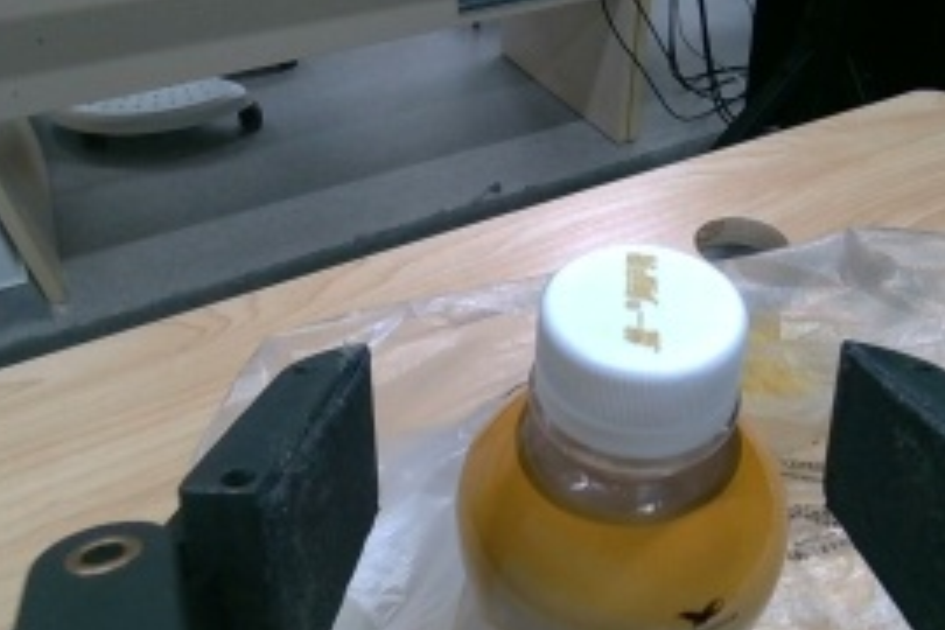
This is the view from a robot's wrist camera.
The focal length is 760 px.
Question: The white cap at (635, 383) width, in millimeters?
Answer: 28 mm

